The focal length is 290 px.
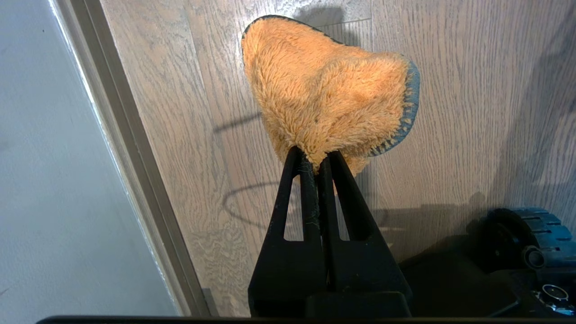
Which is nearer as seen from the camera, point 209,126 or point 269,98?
point 269,98

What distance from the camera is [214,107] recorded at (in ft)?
1.51

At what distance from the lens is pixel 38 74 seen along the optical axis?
0.32m

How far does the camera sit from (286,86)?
0.421 feet

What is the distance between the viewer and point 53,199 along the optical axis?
0.32 metres

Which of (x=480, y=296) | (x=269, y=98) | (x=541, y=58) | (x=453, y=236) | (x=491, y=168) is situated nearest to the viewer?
(x=269, y=98)

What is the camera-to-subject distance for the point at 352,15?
1.314 ft

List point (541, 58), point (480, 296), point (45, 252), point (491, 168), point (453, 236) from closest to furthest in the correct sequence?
point (45, 252), point (480, 296), point (541, 58), point (491, 168), point (453, 236)

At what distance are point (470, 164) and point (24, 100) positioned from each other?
23.85 inches

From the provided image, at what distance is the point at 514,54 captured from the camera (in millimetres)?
412

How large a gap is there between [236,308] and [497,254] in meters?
0.51

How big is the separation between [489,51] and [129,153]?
53.9 centimetres

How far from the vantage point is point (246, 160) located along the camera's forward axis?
496 millimetres

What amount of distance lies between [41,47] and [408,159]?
0.52 meters

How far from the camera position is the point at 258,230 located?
0.55 meters

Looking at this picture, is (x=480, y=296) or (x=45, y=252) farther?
(x=480, y=296)

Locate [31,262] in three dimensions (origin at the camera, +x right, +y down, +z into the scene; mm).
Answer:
(-258, 96, 294)

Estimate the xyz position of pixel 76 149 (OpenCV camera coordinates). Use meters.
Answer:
(-0.260, -0.022, 0.359)

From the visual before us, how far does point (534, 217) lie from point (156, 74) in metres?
0.60

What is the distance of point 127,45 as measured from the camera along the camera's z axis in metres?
0.42

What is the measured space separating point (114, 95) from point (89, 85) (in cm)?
3.4

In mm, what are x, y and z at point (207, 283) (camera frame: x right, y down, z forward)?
(-168, 242, 612)
